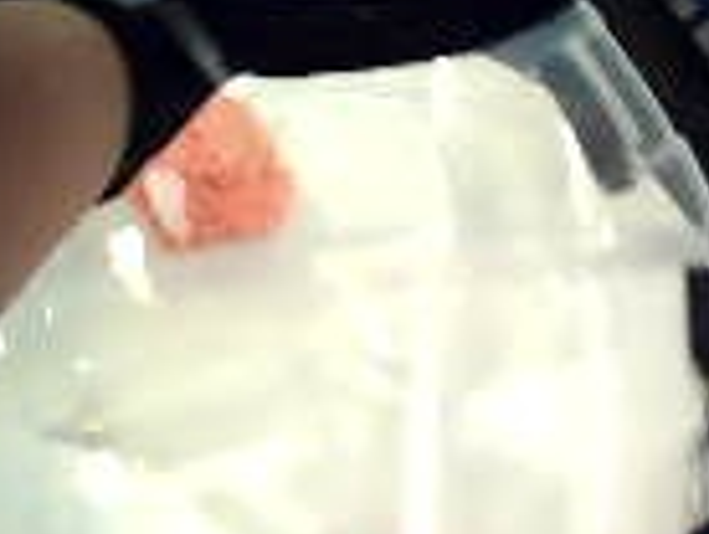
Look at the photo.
Need depth of point (393, 392) from the camera. Round it. Answer: Approximately 26 centimeters.
I'd like the distance from the camera to point (202, 505). Round it. Answer: Approximately 21 centimeters.
Next, the distance between point (372, 521) and point (202, 505). Round it. Answer: Approximately 11 centimeters.
